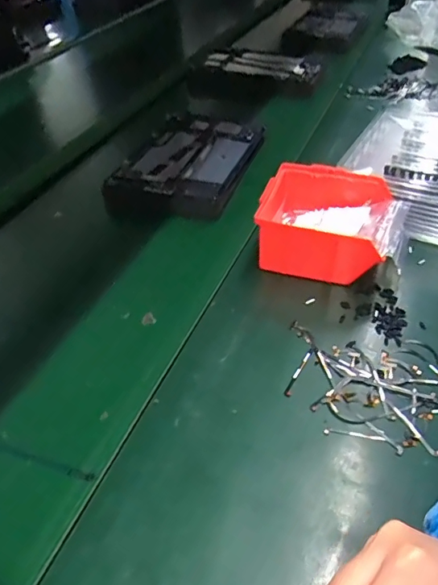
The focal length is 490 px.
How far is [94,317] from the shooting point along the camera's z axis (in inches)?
20.14

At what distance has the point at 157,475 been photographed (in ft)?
1.14

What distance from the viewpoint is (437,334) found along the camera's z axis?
443 mm

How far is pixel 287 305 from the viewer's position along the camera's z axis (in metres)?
0.48

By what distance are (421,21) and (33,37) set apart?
41.43 inches

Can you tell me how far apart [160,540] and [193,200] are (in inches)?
15.54

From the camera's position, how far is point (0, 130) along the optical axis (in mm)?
1089

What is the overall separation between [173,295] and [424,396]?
0.26 metres

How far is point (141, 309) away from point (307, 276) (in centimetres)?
17.1

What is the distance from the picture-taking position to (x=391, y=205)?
20.22 inches

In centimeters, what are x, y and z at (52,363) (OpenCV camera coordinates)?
(-15.4, 6.8, 47.2)

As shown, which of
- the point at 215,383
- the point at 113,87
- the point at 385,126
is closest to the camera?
the point at 215,383

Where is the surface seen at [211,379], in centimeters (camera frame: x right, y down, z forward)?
(-0.6, 7.5, 41.3)

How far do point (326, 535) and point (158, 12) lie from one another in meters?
1.38

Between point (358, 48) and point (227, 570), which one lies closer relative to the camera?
point (227, 570)

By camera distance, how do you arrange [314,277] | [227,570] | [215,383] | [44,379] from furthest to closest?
[314,277] > [44,379] > [215,383] > [227,570]

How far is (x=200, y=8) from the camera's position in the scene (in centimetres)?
154.7

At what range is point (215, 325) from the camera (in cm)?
45.3

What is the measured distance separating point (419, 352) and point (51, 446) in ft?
1.05

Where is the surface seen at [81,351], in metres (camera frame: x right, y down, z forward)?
(-0.128, 0.057, 0.472)

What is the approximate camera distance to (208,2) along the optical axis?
1.53 metres

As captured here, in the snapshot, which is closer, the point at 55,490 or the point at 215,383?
the point at 55,490

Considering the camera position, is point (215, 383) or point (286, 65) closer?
point (215, 383)
